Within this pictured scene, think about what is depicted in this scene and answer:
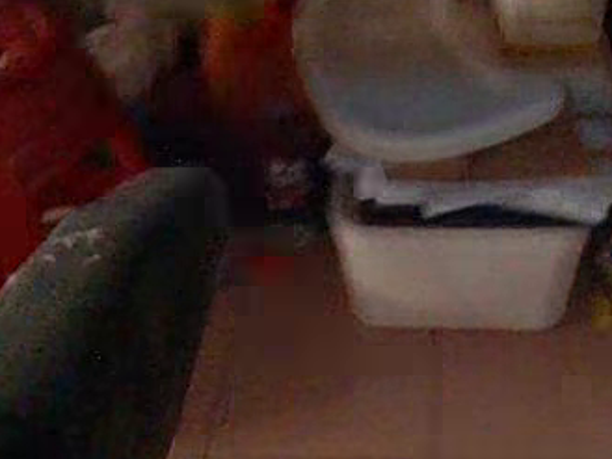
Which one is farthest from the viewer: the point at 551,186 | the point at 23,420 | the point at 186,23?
the point at 186,23

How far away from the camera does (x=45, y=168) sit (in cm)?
72.6

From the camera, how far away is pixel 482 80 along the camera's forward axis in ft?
2.942

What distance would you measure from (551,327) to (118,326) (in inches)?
38.14

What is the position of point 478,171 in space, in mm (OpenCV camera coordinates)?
(195, -64, 836)

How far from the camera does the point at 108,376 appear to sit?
71mm

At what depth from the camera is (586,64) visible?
2.989ft

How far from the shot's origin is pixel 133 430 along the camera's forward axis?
0.077 metres

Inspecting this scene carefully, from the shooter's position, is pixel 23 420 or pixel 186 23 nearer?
pixel 23 420

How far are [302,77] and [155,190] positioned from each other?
0.866 meters

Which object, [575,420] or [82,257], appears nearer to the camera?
[82,257]

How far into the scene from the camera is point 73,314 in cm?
7.0

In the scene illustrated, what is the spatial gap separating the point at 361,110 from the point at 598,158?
0.279 m

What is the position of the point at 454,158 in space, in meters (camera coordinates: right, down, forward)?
(0.169, -0.079, 0.847)

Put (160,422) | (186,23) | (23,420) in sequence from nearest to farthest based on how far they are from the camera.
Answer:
(23,420) < (160,422) < (186,23)

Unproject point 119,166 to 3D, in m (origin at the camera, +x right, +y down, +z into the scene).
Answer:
(-0.205, -0.072, 0.891)

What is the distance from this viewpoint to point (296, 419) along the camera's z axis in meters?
0.923

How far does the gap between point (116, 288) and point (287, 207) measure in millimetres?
1041

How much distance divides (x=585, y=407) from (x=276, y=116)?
53.6 cm

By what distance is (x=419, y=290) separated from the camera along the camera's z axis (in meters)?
0.924

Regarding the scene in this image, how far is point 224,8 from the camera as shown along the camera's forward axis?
0.971m

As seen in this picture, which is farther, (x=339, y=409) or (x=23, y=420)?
(x=339, y=409)

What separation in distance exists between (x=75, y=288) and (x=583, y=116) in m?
0.904
